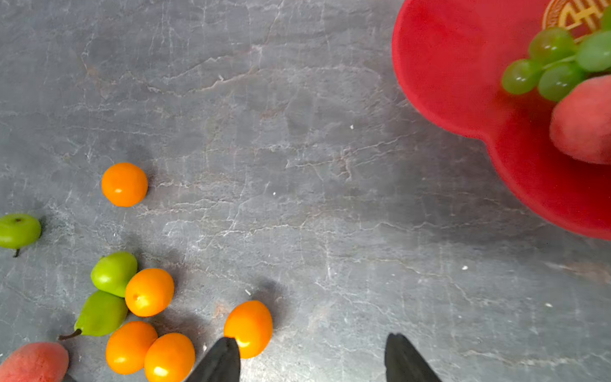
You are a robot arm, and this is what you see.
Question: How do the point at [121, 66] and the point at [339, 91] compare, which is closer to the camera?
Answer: The point at [339, 91].

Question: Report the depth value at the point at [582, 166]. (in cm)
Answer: 15.0 cm.

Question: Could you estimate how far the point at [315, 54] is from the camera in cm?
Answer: 22.2 cm.

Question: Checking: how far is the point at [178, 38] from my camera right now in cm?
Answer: 26.1 cm.

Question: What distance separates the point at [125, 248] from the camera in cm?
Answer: 25.1 cm.

